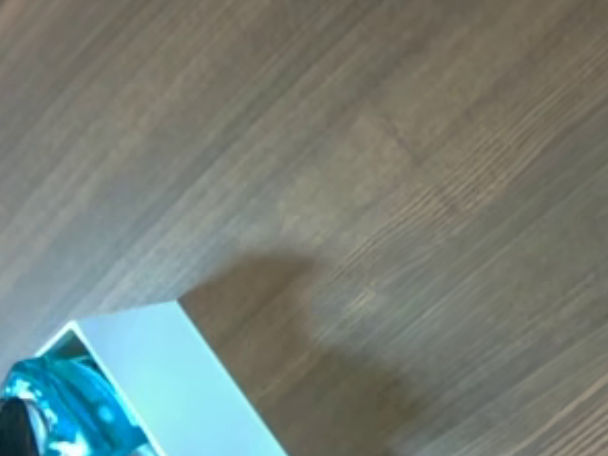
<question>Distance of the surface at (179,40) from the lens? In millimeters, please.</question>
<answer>491 mm from the camera.</answer>
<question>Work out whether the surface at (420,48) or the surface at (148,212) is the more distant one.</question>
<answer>That's the surface at (148,212).</answer>
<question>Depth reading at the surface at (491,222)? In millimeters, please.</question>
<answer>402 mm from the camera.</answer>
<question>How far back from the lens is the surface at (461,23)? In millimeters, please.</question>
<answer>About 409 mm.</answer>
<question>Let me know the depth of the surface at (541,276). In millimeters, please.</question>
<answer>Roughly 391 mm from the viewpoint.</answer>
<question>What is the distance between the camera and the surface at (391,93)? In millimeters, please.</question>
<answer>427 mm or so.</answer>
